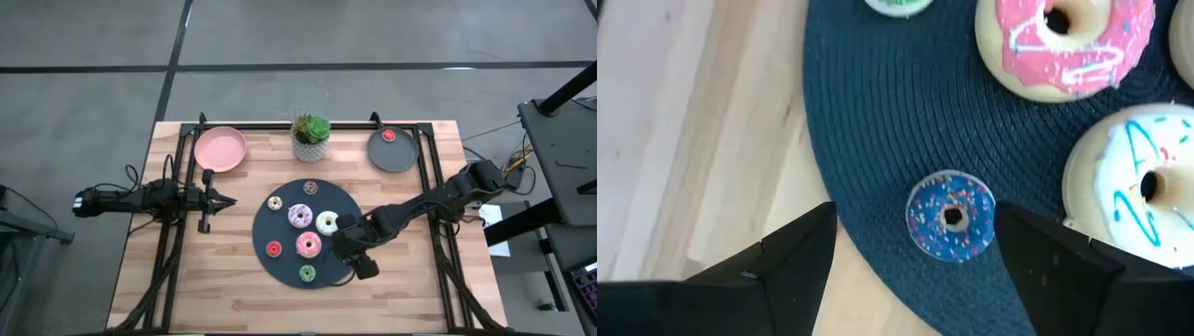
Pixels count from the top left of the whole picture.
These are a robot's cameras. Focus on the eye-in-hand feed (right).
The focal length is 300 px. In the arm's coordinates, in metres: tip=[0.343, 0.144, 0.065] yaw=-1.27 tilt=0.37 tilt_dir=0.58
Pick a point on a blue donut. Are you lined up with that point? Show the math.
Blue donut: pixel (950, 215)
Going straight down, the gripper lands at: (924, 201)
Gap right in the picture ≈ 0.015 m
Gap up in the picture ≈ -0.009 m
Picture right, in the arm's axes = (cos(yaw), sin(yaw)) = (cos(-1.27), sin(-1.27)) = (0.296, -0.955)
Picture up, in the arm's axes = (-sin(yaw), cos(yaw)) = (0.955, 0.296)
Move = gap right × picture right + gap up × picture up = 0.015 × (0.296, -0.955) + (-0.009) × (0.955, 0.296) = (-0.004, -0.017) m
Target = tip + move = (0.343, 0.144) + (-0.004, -0.017) = (0.339, 0.127) m
Length of the move = √((-0.004)² + (-0.017)²) = 0.017 m
Lined up (within 0.02 m)? 0.017 < 0.02, so yes
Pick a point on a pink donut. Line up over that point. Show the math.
Pink donut: pixel (1063, 42)
Going straight down, the gripper lands at: (924, 201)
Gap right in the picture ≈ 0.068 m
Gap up in the picture ≈ 0.078 m
Picture right, in the arm's axes = (cos(yaw), sin(yaw)) = (cos(-1.27), sin(-1.27)) = (0.296, -0.955)
Picture up, in the arm's axes = (-sin(yaw), cos(yaw)) = (0.955, 0.296)
Move = gap right × picture right + gap up × picture up = 0.068 × (0.296, -0.955) + 0.078 × (0.955, 0.296) = (0.095, -0.042) m
Target = tip + move = (0.343, 0.144) + (0.095, -0.042) = (0.438, 0.102) m
Length of the move = √(0.095² + (-0.042)²) = 0.104 m
Lined up to begin with (within 0.02 m)? 0.104 ≥ 0.02, so no
